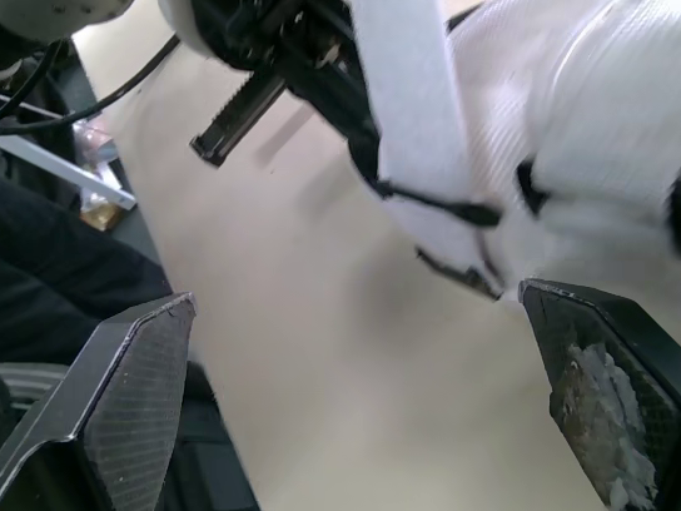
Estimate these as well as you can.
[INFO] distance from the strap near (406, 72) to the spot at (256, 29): 8.2 centimeters.
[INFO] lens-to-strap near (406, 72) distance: 9.1 centimeters.
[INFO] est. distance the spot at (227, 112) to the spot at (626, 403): 16.3 centimeters.
